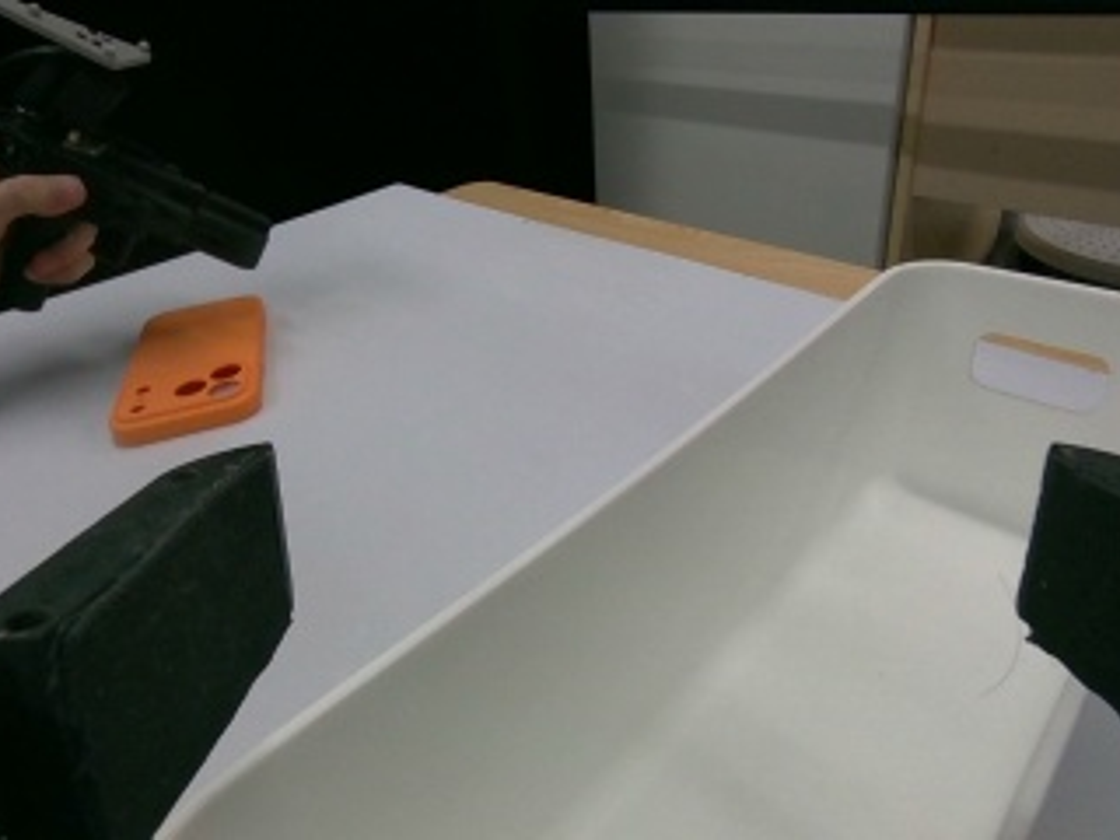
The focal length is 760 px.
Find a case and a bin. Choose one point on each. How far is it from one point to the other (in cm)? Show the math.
Case: pixel (194, 369), depth ≈ 42.4 cm
Bin: pixel (925, 579), depth ≈ 26.2 cm
Offset in the image plane ≈ 34.7 cm
Depth offset = 42.4 − 26.2 = 16.2 cm
Straight-line distance = √(offset in the image plane² + depth offset²) = √(34.7² + 16.2²) = 38.3 cm
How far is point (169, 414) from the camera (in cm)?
38.6
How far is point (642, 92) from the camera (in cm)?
170.6
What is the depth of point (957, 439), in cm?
28.0
